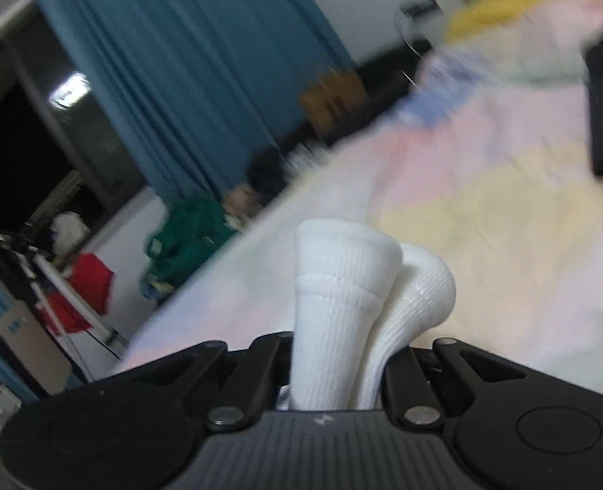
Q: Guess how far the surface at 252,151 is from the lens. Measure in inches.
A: around 67.1 in
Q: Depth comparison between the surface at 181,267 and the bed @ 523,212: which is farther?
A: the surface at 181,267
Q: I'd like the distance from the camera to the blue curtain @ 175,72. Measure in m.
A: around 1.501 m
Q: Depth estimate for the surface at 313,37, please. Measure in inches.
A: around 68.3 in
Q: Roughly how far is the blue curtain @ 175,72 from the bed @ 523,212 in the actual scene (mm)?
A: around 1738 mm
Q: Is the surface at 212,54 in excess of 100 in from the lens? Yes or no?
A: no
